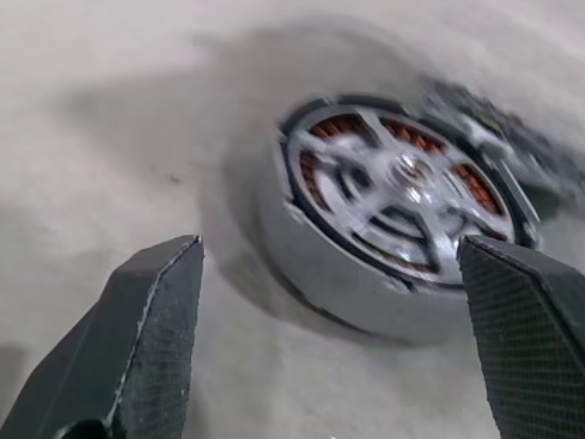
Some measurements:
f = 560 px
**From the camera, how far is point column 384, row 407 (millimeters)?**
I'd say 148 millimeters.

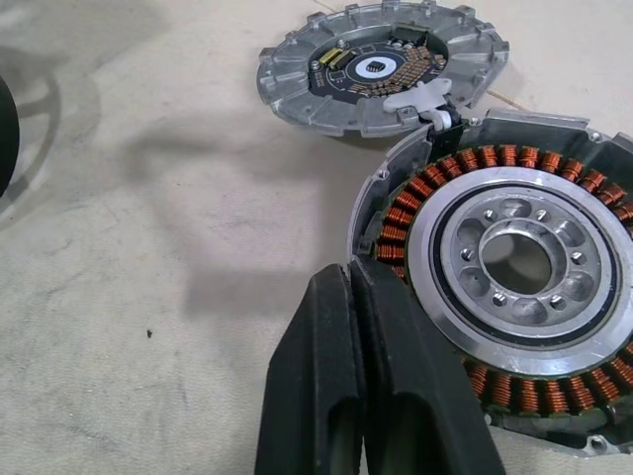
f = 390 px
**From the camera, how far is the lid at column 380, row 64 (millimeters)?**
I'd say 156 millimeters.

